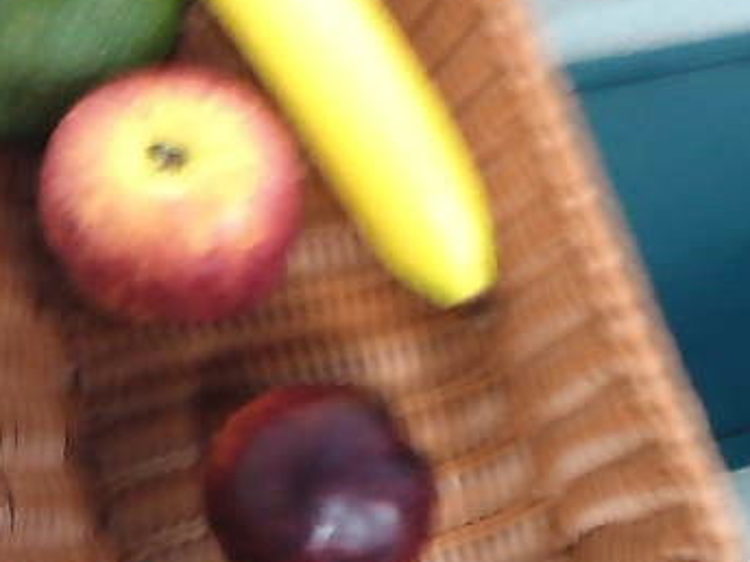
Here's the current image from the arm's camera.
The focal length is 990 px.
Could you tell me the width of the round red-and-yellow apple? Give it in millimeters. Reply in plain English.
The round red-and-yellow apple measures 66 mm across.

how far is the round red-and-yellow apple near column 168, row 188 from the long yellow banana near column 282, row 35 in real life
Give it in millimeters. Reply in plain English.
The direct distance between the long yellow banana and the round red-and-yellow apple works out to 65 mm.

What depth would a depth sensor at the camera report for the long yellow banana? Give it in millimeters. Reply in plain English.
The estimated depth of the long yellow banana from the camera is 287 mm.

